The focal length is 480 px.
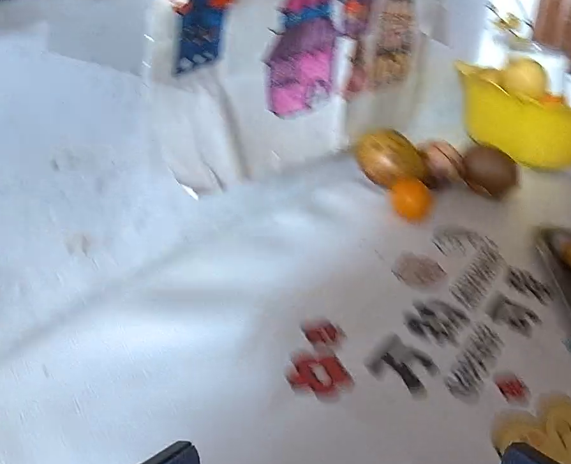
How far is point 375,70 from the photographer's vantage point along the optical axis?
1.371ft

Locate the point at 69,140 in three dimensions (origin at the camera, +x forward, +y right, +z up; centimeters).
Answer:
(22.2, -11.0, 5.1)

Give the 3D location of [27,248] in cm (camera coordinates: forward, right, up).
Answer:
(21.9, -13.3, -0.2)

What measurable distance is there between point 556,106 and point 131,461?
0.516 metres

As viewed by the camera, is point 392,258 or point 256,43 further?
point 392,258

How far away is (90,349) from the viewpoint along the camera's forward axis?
22.6 centimetres

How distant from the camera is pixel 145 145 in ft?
0.862

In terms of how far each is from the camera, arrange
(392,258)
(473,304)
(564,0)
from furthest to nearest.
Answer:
1. (564,0)
2. (392,258)
3. (473,304)

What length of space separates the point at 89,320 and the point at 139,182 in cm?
8.3

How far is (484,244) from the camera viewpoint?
1.178 ft

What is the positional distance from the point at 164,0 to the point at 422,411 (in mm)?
251

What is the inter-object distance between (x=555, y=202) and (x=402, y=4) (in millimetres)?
265

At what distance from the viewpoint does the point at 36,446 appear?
17.3 centimetres

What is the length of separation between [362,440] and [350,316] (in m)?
0.086

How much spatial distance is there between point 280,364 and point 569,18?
645mm

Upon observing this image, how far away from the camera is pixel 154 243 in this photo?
0.963 feet

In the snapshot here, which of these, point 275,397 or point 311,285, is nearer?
point 275,397

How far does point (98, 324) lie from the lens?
0.242 m

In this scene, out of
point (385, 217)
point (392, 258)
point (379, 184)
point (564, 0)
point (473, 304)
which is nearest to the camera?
point (473, 304)

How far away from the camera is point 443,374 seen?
22.9 cm

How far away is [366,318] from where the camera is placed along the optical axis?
10.45 inches

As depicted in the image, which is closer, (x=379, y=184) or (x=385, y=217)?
(x=385, y=217)

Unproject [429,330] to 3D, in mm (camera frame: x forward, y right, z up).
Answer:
(260, 83, -56)
